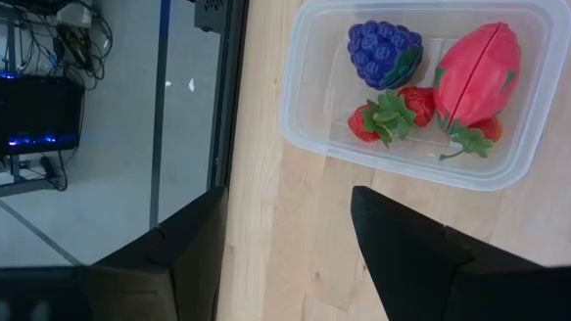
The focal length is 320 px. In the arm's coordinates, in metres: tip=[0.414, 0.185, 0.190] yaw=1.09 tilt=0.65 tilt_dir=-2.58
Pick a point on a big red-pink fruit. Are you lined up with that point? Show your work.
Big red-pink fruit: at (476, 73)
Where the gripper would land, going straight down: (384, 168)
Error right in the image ≈ 0.054 m
Error up in the image ≈ 0.062 m
Image right, in the arm's axes = (cos(yaw), sin(yaw)) = (cos(1.09), sin(1.09)) = (0.462, 0.887)
Image up, in the arm's axes = (-sin(yaw), cos(yaw)) = (-0.887, 0.462)
Move = error right * image right + error up * image up = 0.054 * (0.462, 0.887) + 0.062 * (-0.887, 0.462) = (-0.030, 0.077) m
Goal = tip + move = (0.414, 0.185) + (-0.030, 0.077) = (0.384, 0.262) m
Length of the move = sqrt((-0.030)^2 + 0.077^2) = 0.083 m
Lined up (within 0.02 m)? 0.083 >= 0.02, so no
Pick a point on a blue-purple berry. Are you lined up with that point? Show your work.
Blue-purple berry: at (385, 53)
Where the gripper would land, going straight down: (384, 168)
Error right in the image ≈ 0.000 m
Error up in the image ≈ 0.082 m
Image right, in the arm's axes = (cos(yaw), sin(yaw)) = (cos(1.09), sin(1.09)) = (0.462, 0.887)
Image up, in the arm's axes = (-sin(yaw), cos(yaw)) = (-0.887, 0.462)
Move = error right * image right + error up * image up = 0.000 * (0.462, 0.887) + 0.082 * (-0.887, 0.462) = (-0.073, 0.038) m
Goal = tip + move = (0.414, 0.185) + (-0.073, 0.038) = (0.341, 0.223) m
Length of the move = sqrt((-0.073)^2 + 0.038^2) = 0.082 m
Lined up (within 0.02 m)? 0.082 >= 0.02, so no
